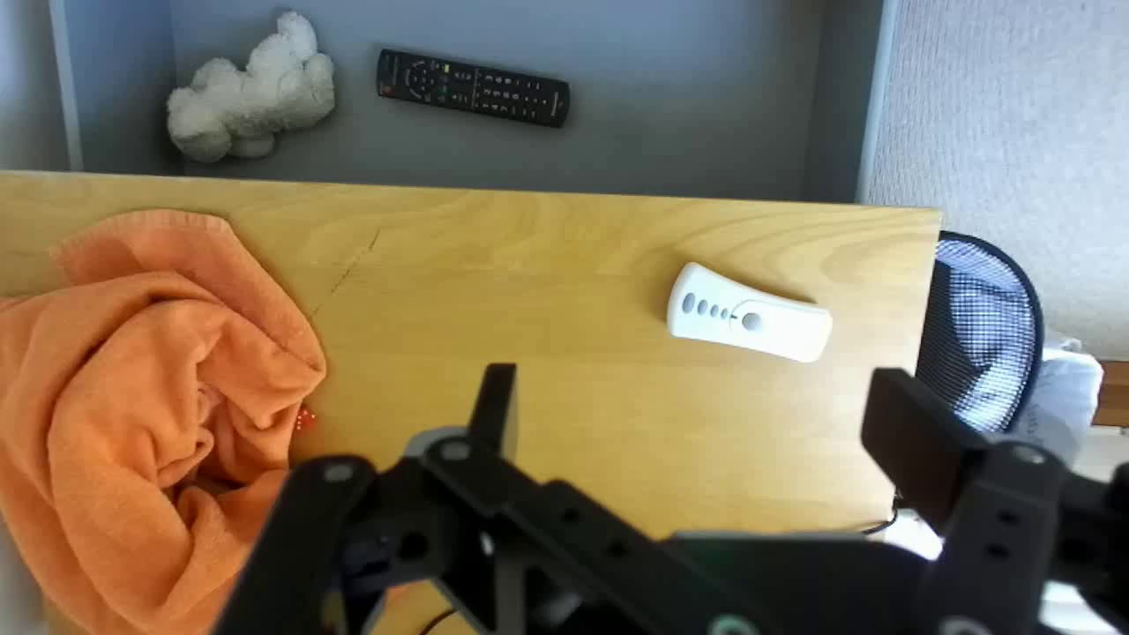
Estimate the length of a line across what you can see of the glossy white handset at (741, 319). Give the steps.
True size ≈ 13.8 cm
Endpoints: (671, 294), (823, 349)
Apparent size = √((823 - 671)² + (349 - 294)²) = 162 px
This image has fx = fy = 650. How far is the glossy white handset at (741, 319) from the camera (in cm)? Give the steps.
Depth = focal length × true size / apparent size = 650 × 13.8 / 162 = 55.4 cm
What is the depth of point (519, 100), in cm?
70.7
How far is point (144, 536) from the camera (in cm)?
46.9
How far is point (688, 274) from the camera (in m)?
0.522
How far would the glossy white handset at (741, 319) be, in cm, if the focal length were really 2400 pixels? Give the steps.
Depth = focal length × true size / apparent size = 2400 × 13.8 / 162 = 204.4 cm
